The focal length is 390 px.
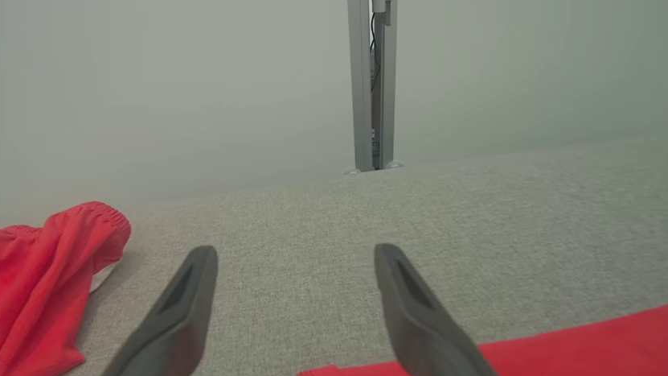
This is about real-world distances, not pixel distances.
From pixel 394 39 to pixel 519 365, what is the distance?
55.0cm

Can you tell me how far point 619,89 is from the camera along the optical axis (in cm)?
70.6

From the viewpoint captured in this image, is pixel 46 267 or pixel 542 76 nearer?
pixel 46 267

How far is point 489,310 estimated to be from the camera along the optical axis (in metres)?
0.218

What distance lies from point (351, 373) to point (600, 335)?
11.7 cm

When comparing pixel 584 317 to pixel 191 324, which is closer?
pixel 191 324

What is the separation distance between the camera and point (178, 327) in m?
0.070

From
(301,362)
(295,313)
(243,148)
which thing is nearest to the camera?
(301,362)

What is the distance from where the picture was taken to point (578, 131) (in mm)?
733

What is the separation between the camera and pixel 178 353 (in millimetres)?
70

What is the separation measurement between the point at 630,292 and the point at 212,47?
1.887 feet

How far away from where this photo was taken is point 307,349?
0.662 ft

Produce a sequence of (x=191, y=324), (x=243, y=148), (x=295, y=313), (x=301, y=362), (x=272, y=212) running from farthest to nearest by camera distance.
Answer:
(x=243, y=148), (x=272, y=212), (x=295, y=313), (x=301, y=362), (x=191, y=324)

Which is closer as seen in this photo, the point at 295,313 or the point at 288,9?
the point at 295,313

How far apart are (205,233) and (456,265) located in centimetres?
19.8

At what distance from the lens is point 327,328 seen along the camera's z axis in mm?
213

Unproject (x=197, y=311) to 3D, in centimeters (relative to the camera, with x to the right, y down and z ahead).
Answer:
(-2.8, 2.5, 7.7)

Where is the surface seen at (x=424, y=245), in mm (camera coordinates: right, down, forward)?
(62, 41, 277)

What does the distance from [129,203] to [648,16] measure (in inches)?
35.61

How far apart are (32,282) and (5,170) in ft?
1.899

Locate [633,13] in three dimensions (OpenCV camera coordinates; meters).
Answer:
(0.459, -0.267, 0.651)

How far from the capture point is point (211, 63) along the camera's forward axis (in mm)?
605

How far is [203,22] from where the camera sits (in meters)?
0.581
